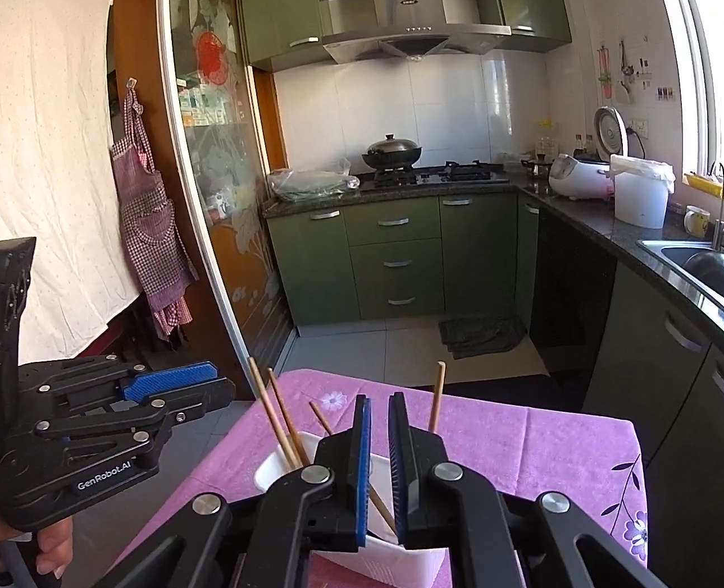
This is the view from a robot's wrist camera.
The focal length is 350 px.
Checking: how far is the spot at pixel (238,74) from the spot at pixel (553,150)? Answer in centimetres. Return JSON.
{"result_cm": 182.8}
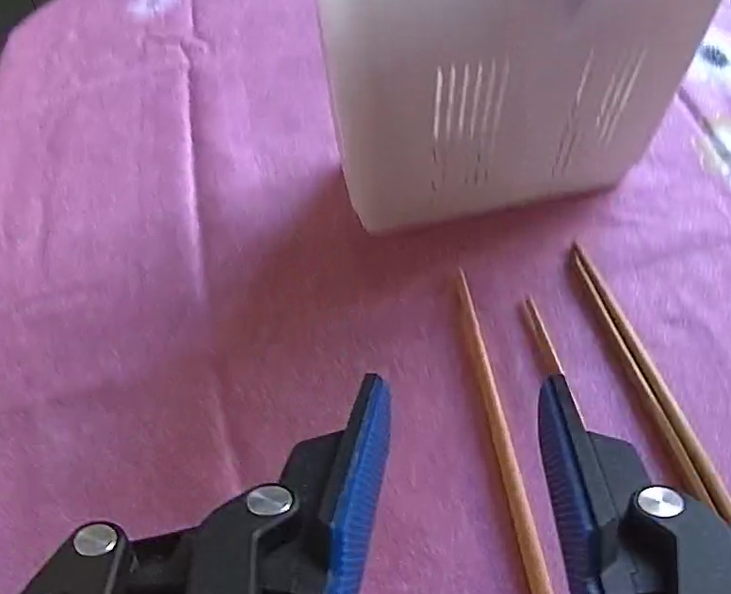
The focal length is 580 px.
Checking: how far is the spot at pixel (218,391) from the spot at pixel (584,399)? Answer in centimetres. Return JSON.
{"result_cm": 14.6}
